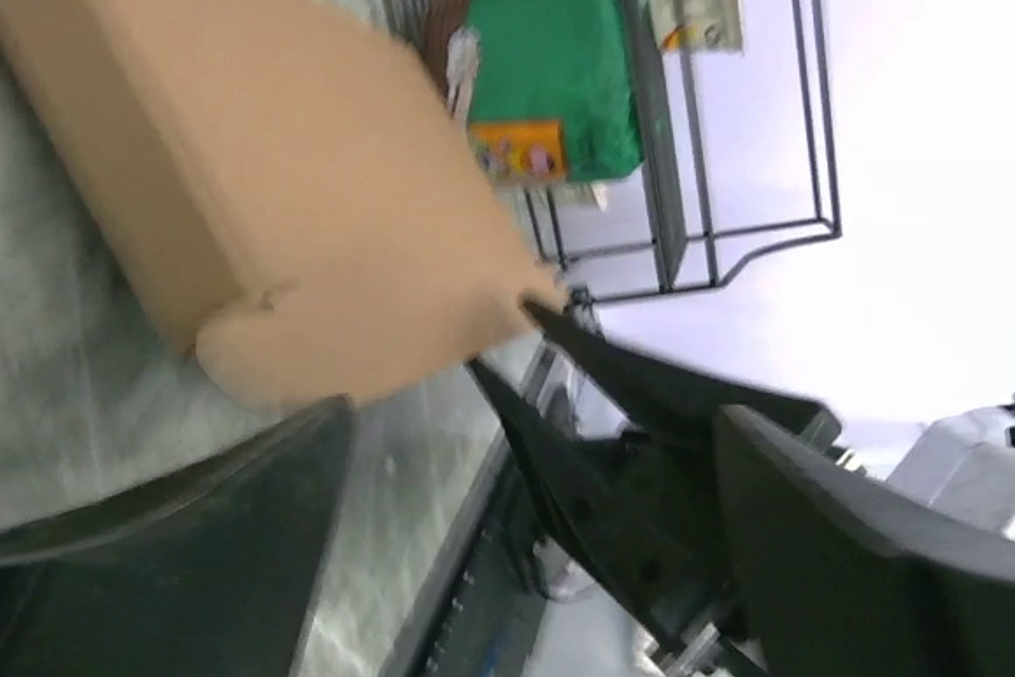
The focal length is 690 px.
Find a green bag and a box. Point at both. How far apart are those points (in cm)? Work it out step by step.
Green bag: pixel (551, 30), depth ≈ 37.6 cm
Box: pixel (309, 232), depth ≈ 19.0 cm
Difference in the image plane ≈ 15.3 cm
Depth difference = 37.6 − 19.0 = 18.6 cm
Total distance = √(difference in the image plane² + depth difference²) = √(15.3² + 18.6²) = 24.1 cm
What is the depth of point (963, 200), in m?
0.661
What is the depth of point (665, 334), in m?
0.813
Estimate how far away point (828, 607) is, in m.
0.088
